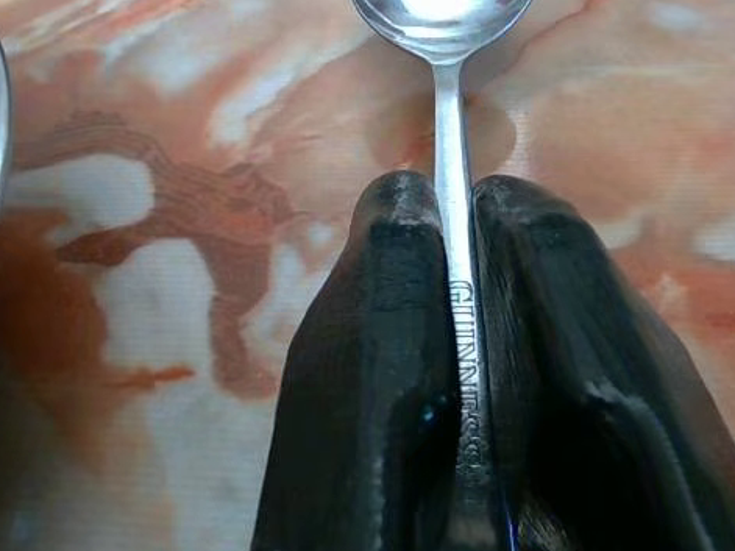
depth reading for the spot at (609,28) = 0.138 m.
depth reading for the spot at (5,478) = 0.094 m.
depth reading for the spot at (99,334) = 0.107 m.
depth reading for the spot at (358,55) = 0.137 m.
depth reading for the spot at (654,209) = 0.112 m.
depth reading for the spot at (478,478) = 0.076 m.
direct distance the spot at (609,28)–the spot at (337,50) = 0.060 m.
viewer distance to the spot at (337,50) = 0.139 m.
